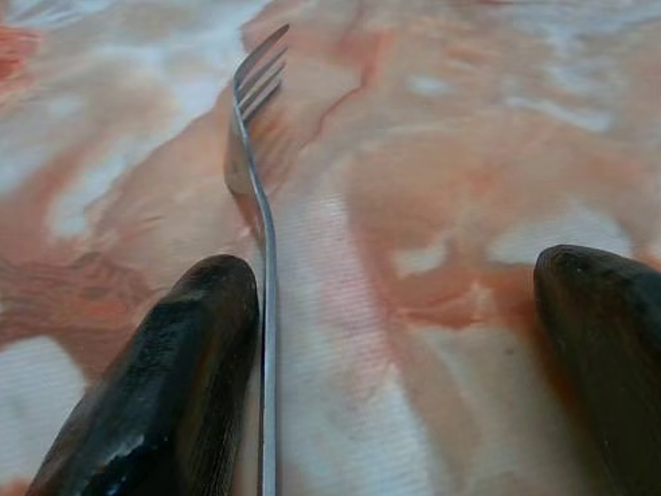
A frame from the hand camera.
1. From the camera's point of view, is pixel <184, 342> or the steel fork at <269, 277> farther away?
the steel fork at <269, 277>
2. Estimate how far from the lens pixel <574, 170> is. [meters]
0.148 m
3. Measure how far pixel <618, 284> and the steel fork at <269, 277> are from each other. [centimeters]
7.0 cm
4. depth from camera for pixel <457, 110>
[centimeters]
16.5 cm
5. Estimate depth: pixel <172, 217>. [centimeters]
13.3 cm
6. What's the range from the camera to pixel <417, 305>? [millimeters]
117 mm
